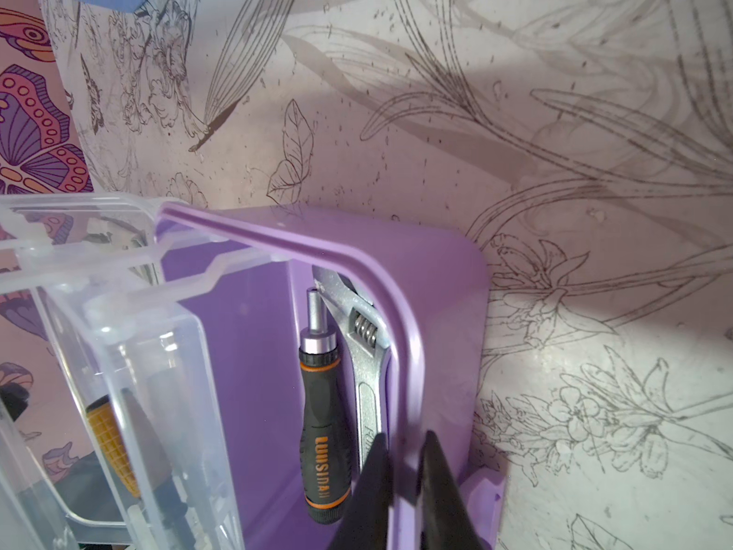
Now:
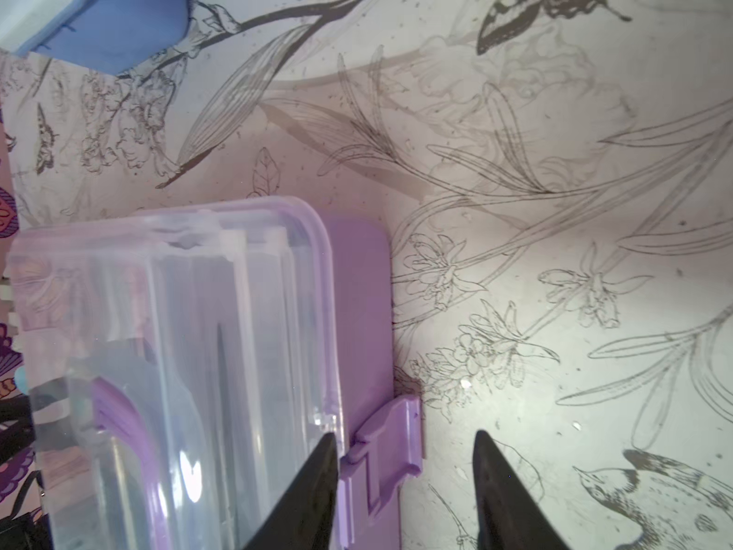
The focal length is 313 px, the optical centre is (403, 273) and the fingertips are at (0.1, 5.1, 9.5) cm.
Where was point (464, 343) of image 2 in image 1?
[567, 398]
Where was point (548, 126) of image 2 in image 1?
out of view
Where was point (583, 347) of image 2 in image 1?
out of view
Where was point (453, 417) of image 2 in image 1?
[539, 482]
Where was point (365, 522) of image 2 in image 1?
out of view
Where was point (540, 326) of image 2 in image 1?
[714, 408]
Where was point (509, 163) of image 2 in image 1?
[700, 122]
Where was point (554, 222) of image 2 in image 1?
out of view
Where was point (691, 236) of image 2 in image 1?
out of view
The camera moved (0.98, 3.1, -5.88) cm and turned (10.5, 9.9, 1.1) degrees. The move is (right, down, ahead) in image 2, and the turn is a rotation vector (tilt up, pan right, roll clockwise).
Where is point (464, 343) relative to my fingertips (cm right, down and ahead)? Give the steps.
In image 1: (567, 398)
Lens distortion: small
With the camera's turn undone = (567, 398) rotated by (-10.5, -9.9, -1.1) degrees = (517, 455)
Shift in y = 455 - 343 = 112 px
Pixels from centre = 455 - 273 = 182 px
Depth = (focal length · move down - pixels from centre · move ahead) / shift = (313 · 3.1 - 182 · (-5.88)) / 112 = (970.3 - (-1070.16)) / 112 = 2040.46 / 112 = 18.2 cm
Right of the camera ≈ 3.5 cm
Down from the camera ≈ 3.8 cm
Offset = (right, down, depth) - fingertips = (3.5, 3.8, 18.2) - (0.1, 5.1, 9.5) = (3.4, -1.3, 8.7) cm
Between the fingers? no
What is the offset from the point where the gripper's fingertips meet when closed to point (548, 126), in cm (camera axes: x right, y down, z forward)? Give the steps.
In image 1: out of view, so can't triangulate
Depth by eye ≈ 15.5 cm
Right of the camera ≈ 7.2 cm
Down from the camera ≈ -6.8 cm
Offset = (right, down, depth) - fingertips = (7.2, -6.8, 15.5) - (0.1, 5.1, 9.5) = (7.1, -11.9, 6.0) cm
Between the fingers? no
